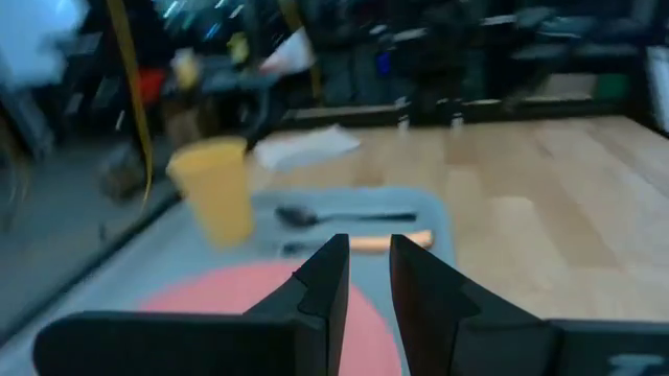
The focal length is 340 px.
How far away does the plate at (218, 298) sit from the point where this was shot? About 30.5 centimeters from the camera.
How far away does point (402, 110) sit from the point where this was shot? About 66.7 centimeters from the camera.
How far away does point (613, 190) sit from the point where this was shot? About 39.1 centimeters from the camera.
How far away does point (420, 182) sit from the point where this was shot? About 47.0 centimeters from the camera.
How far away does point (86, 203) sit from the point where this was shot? About 192.9 centimeters from the camera.
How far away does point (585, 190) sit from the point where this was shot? About 39.9 centimeters from the camera.
